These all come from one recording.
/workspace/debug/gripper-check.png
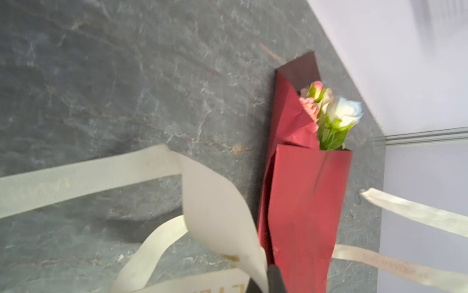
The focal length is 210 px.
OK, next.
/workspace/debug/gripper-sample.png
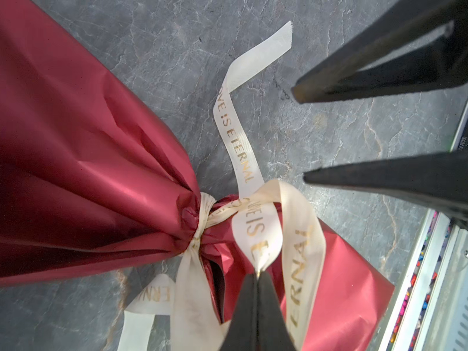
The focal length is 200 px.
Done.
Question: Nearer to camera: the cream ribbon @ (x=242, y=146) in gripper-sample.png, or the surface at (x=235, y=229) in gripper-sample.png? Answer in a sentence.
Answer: Depth-wise, of the cream ribbon @ (x=242, y=146) in gripper-sample.png and the surface at (x=235, y=229) in gripper-sample.png, the nearer is the surface at (x=235, y=229) in gripper-sample.png.

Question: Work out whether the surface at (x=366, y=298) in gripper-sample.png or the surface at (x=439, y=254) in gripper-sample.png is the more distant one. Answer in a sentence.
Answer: Of the surface at (x=366, y=298) in gripper-sample.png and the surface at (x=439, y=254) in gripper-sample.png, the more remote from the camera is the surface at (x=439, y=254) in gripper-sample.png.

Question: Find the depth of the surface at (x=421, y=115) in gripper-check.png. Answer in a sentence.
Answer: The surface at (x=421, y=115) in gripper-check.png lies at roughly 26.4 inches from the camera.

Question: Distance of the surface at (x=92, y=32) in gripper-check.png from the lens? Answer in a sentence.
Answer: The surface at (x=92, y=32) in gripper-check.png appears at a camera distance of 8.5 inches.

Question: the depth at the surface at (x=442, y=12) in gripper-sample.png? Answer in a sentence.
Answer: From where the picture was taken, the surface at (x=442, y=12) in gripper-sample.png is about 1.9 inches away.

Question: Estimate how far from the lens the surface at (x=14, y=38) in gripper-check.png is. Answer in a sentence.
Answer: The distance between the lens and the surface at (x=14, y=38) in gripper-check.png is 7.3 inches.

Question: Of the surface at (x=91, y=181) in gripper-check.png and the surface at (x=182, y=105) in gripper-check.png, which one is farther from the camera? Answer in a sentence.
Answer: Looking at the surface at (x=182, y=105) in gripper-check.png and the surface at (x=91, y=181) in gripper-check.png, the one further back is the surface at (x=182, y=105) in gripper-check.png.

